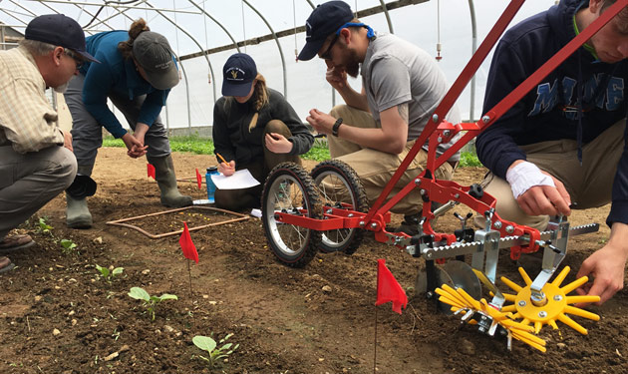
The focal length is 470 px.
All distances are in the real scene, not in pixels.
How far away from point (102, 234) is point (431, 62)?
2.49m

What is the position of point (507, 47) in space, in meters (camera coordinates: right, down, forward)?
(0.86, -0.62, 2.06)

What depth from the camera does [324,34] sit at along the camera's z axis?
8.29 ft

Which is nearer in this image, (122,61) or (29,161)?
(29,161)

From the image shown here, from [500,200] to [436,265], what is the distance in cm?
49

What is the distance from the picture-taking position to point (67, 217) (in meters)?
3.40

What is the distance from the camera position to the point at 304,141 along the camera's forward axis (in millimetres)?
3496

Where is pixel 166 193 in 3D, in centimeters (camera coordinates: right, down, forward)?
(-131, 6, 416)

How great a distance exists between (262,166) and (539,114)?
2285 millimetres

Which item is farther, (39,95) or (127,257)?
(127,257)

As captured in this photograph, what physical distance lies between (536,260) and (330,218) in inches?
43.2

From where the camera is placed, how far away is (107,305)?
6.66ft

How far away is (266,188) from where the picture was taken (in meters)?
2.65

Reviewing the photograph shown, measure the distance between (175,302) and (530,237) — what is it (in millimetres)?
1479

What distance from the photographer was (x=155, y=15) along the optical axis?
12.7 m

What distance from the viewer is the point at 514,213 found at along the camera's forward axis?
2051 millimetres

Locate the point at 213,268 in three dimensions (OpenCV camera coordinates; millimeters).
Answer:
(-549, 448, 2551)

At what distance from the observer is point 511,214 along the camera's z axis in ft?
6.73

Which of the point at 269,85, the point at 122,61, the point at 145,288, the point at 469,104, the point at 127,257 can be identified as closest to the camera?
the point at 145,288

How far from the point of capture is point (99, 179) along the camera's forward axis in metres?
5.73

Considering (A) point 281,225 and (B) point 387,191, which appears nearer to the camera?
(B) point 387,191

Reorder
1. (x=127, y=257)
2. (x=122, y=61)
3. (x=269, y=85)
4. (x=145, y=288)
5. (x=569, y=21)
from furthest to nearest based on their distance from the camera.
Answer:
(x=269, y=85), (x=122, y=61), (x=127, y=257), (x=145, y=288), (x=569, y=21)

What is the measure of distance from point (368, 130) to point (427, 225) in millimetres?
1009
